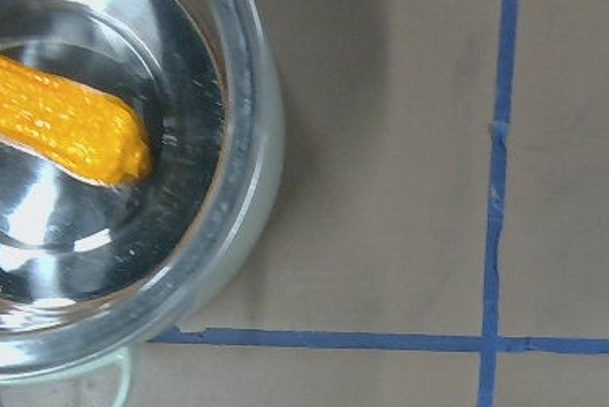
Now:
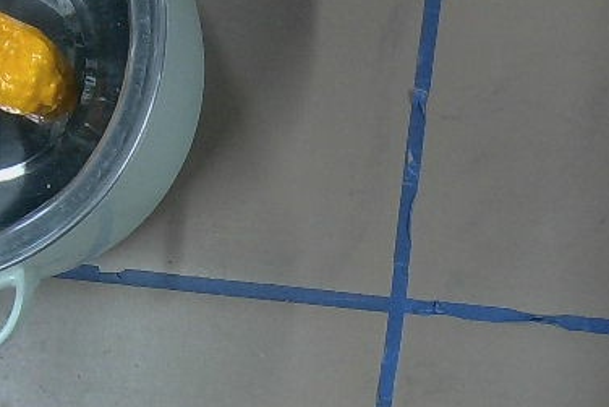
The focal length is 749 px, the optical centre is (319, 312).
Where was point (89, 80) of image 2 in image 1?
[167, 140]
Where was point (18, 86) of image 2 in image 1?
[103, 159]
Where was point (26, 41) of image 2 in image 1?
[110, 112]
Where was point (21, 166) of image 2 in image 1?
[104, 234]
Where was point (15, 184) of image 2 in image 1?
[100, 252]
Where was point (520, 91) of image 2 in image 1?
[602, 117]
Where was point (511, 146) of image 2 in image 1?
[595, 174]
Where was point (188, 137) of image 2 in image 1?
[273, 191]
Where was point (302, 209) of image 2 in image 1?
[384, 254]
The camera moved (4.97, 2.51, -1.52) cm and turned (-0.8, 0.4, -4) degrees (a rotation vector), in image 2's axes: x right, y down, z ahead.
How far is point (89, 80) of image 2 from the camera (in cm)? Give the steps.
In image 1: (167, 140)
Lens distortion: small
Corrected for the turn = (167, 140) rotated by (0.8, -0.4, 4) degrees = (174, 118)
Shift in x = 174 - 89 = 85 px
Pixels from centre = 174 - 319 = -145 px
Depth = (focal length · move right - pixels from centre · move ahead) / shift = (749 · 4.97 - (-145) · (-1.52)) / 85 = (3722.53 - 220.4) / 85 = 3502.13 / 85 = 41.2 cm
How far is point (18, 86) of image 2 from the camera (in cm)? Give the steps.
In image 1: (103, 159)
Lens distortion: small
Corrected for the turn = (103, 159) rotated by (0.8, -0.4, 4) degrees = (108, 133)
Shift in x = 108 - 18 = 90 px
Pixels from centre = 108 - 319 = -211 px
Depth = (focal length · move right - pixels from centre · move ahead) / shift = (749 · 4.97 - (-211) · (-1.52)) / 90 = (3722.53 - 320.72) / 90 = 3401.81 / 90 = 37.8 cm
